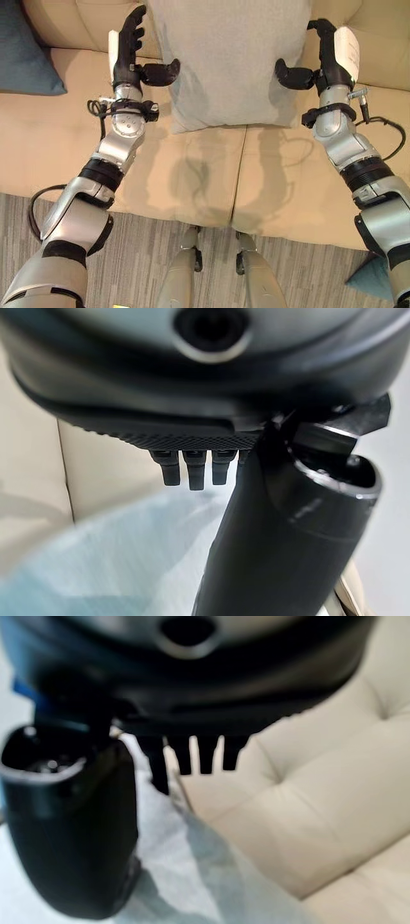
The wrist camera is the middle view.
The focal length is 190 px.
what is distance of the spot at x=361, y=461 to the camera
65 millimetres.
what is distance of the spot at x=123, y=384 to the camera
55 millimetres.
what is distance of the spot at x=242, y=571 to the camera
71 millimetres.
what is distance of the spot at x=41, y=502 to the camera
266 millimetres.
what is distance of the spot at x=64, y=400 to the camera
61 millimetres.
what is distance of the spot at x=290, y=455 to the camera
58 millimetres.
